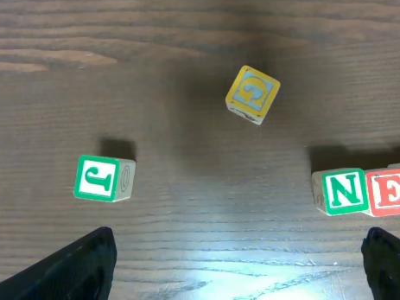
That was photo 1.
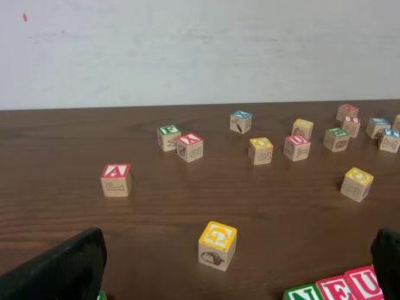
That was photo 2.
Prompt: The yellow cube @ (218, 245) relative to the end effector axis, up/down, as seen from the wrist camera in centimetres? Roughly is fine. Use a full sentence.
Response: From the hand camera's perspective, the yellow cube @ (218, 245) is offset from the gripper centerline by 13 cm down.

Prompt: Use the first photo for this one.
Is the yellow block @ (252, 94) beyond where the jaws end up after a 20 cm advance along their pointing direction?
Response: Nope

